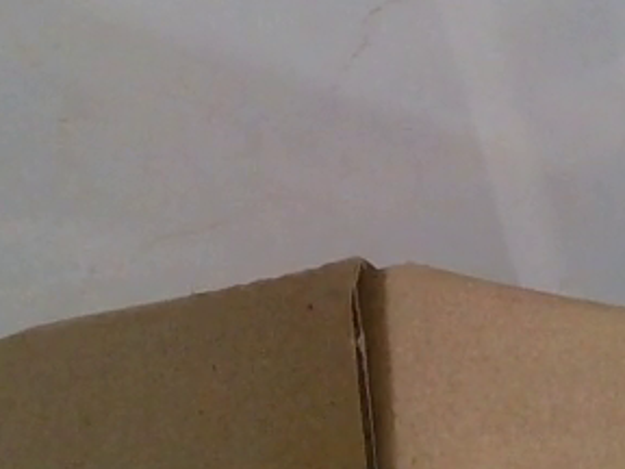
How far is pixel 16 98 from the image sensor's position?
0.245m

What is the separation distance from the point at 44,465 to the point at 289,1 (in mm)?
222

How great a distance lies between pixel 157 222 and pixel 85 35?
0.061 metres

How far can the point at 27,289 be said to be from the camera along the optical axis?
0.237 metres

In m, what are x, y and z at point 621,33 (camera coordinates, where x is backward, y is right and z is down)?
(-0.524, 0.195, -0.127)

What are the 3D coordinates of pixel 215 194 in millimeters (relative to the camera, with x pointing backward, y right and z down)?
(-286, -32, -13)

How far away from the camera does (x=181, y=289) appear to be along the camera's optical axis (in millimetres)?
270

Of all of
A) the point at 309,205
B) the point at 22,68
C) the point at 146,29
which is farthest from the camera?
the point at 309,205

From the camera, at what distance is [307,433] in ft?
0.345

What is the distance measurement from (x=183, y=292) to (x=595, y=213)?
272 millimetres

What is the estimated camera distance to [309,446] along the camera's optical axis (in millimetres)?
105

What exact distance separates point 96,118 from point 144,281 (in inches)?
2.01

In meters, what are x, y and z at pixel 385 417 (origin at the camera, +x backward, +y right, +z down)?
(-0.098, 0.008, 0.021)

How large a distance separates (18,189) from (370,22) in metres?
0.174

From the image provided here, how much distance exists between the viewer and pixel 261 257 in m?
0.294

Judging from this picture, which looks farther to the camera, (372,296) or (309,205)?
(309,205)

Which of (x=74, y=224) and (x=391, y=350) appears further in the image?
(x=74, y=224)

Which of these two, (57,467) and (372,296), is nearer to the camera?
(372,296)

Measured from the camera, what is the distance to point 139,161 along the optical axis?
0.881ft

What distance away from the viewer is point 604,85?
0.494 metres

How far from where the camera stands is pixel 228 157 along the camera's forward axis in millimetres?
292

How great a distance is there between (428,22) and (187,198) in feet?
0.543

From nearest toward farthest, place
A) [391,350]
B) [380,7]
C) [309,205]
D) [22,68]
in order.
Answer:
1. [391,350]
2. [22,68]
3. [309,205]
4. [380,7]
